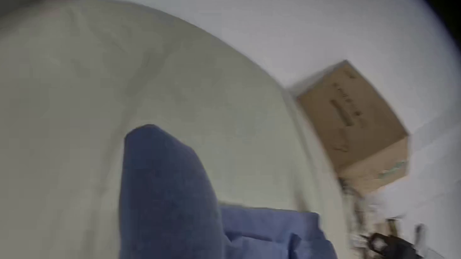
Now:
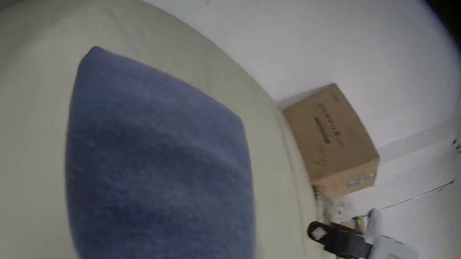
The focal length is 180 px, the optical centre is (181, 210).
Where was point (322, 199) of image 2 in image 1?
[351, 194]
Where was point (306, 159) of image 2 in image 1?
[328, 148]
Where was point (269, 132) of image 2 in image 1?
[268, 108]
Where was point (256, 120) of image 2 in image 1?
[246, 92]
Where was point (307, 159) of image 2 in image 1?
[329, 147]
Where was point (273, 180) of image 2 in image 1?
[266, 154]
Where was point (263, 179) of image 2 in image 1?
[244, 150]
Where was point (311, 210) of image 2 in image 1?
[337, 204]
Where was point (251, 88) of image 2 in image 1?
[247, 69]
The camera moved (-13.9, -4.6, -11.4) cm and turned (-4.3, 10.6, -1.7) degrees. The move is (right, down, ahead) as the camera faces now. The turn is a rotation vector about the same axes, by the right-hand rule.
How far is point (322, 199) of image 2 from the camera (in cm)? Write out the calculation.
Match in image 1: (351, 194)
Lens distortion: too large to triangulate
Depth ≈ 83.5 cm
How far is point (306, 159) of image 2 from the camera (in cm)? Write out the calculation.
Match in image 1: (328, 148)
Lens distortion: too large to triangulate
Depth ≈ 91.8 cm
